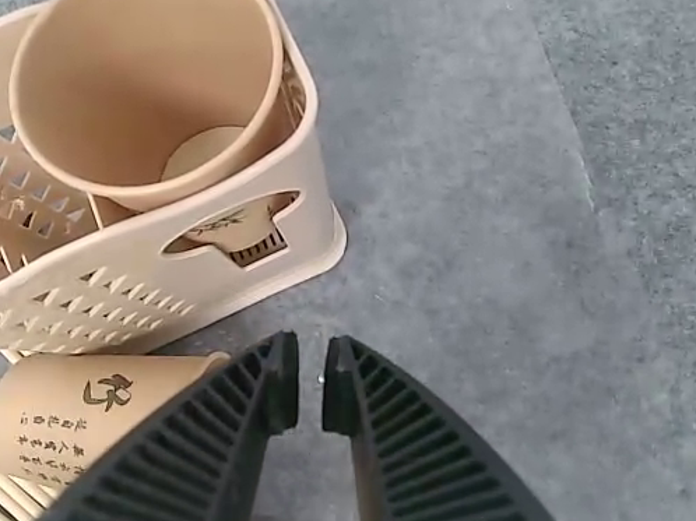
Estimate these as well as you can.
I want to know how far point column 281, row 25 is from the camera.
~170 mm
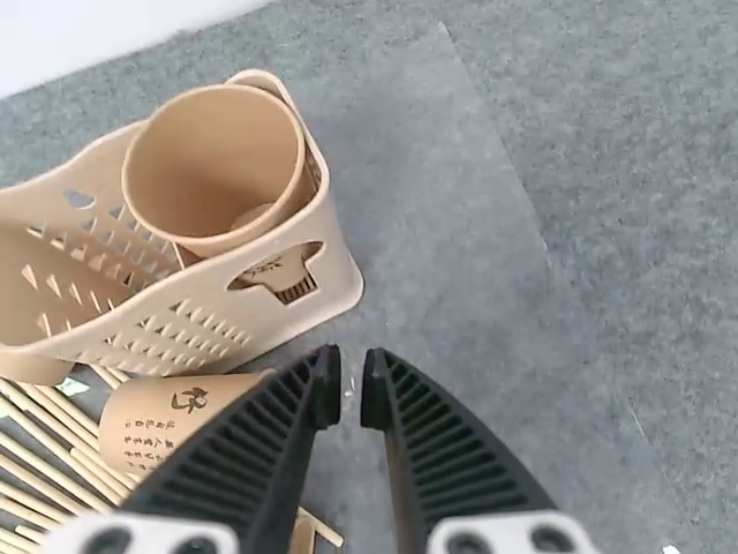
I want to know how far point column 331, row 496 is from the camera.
~321 mm
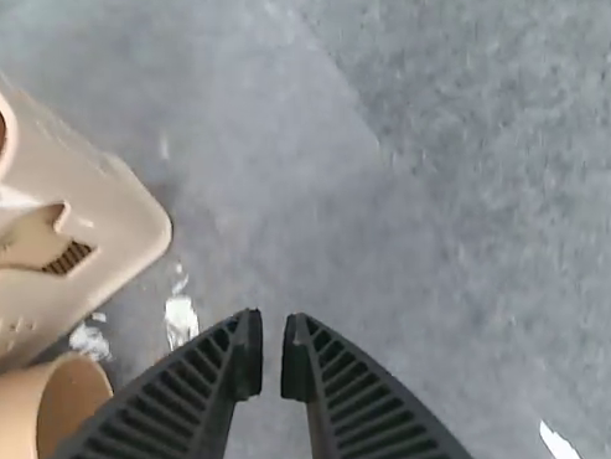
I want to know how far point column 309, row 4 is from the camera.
~346 mm
